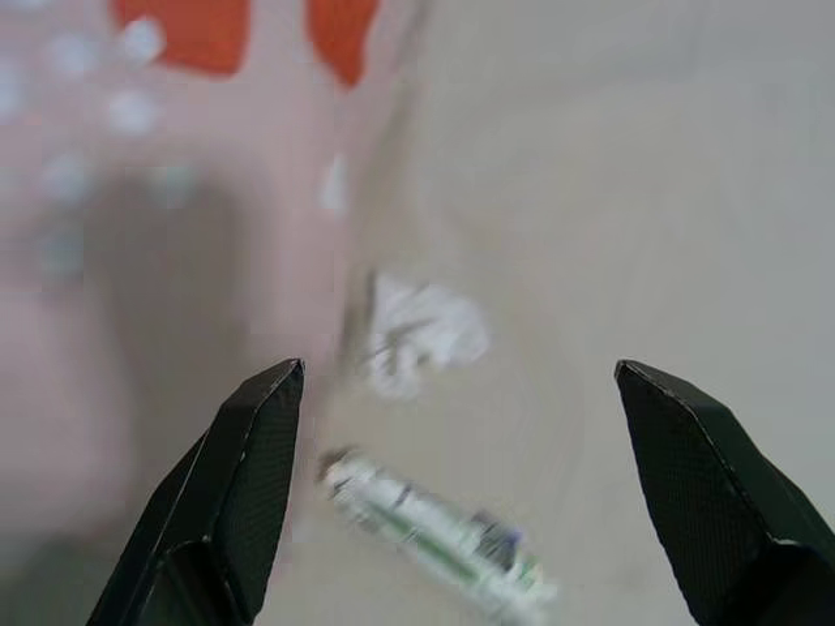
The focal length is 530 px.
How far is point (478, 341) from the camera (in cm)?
29.4
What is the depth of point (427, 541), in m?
0.256
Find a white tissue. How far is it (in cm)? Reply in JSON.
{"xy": [422, 325], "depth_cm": 28.5}
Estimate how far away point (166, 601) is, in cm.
6.3
